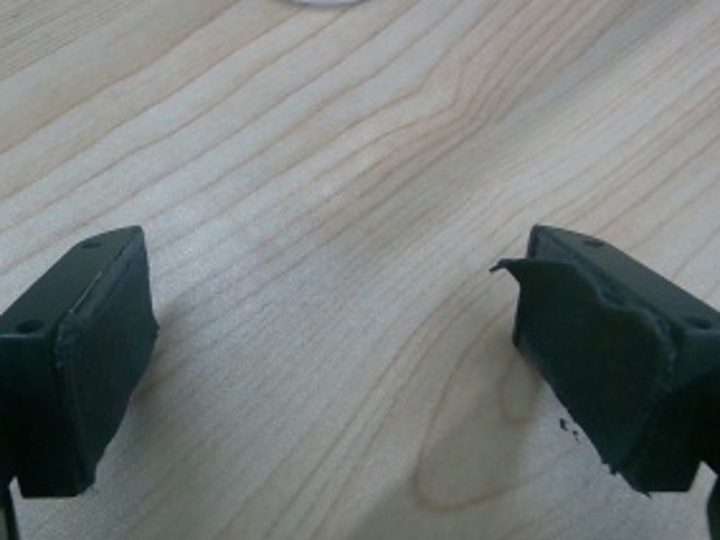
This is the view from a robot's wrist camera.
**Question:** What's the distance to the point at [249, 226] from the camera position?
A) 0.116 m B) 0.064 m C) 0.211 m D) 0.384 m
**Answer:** A

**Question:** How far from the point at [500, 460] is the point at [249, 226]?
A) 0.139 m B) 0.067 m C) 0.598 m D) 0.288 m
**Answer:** B

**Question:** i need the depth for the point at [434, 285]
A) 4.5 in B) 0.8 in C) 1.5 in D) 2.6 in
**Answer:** A

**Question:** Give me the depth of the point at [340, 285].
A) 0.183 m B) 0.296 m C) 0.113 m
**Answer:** C

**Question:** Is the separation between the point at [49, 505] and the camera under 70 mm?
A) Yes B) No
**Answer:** B

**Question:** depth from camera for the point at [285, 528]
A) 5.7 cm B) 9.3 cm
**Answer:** B

